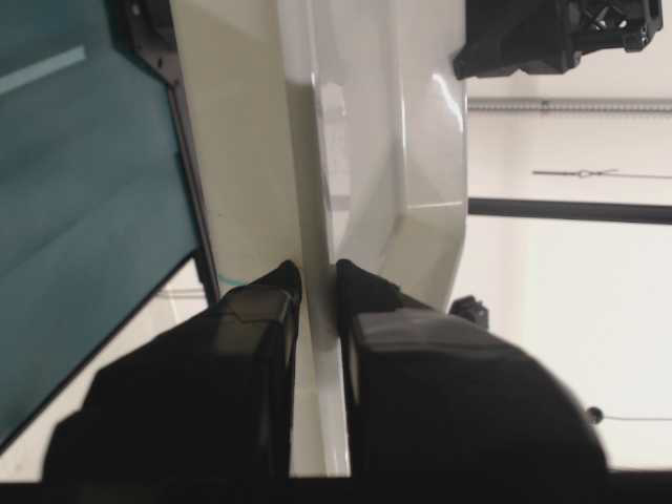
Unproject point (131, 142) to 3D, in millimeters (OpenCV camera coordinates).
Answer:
(-213, -117, 741)

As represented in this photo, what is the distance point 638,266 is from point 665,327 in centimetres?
17.9

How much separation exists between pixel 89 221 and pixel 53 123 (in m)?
0.111

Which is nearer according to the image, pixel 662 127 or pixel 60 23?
pixel 60 23

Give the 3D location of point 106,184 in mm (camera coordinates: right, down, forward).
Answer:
(-229, -67, 705)

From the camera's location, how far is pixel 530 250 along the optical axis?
158.1 cm

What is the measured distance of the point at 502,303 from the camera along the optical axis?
5.428 feet

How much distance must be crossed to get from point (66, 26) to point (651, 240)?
1.341 m

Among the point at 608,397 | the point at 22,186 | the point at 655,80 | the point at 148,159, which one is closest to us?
the point at 22,186

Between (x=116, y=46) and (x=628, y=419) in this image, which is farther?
(x=628, y=419)

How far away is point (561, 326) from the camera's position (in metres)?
1.655

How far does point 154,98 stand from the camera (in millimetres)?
773

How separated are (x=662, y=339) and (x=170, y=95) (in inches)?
53.24

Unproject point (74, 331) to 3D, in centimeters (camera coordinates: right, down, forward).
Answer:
(-25.4, 8.5, 68.0)

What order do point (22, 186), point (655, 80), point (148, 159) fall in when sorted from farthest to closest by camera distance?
point (655, 80) > point (148, 159) > point (22, 186)

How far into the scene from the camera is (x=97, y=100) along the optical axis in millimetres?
678

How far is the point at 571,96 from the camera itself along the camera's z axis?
4.596ft

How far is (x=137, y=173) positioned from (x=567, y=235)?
111.0 cm

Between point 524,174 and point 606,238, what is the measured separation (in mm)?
252

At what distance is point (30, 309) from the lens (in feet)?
2.030

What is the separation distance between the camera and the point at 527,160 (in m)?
1.468

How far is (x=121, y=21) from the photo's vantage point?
69.8 cm
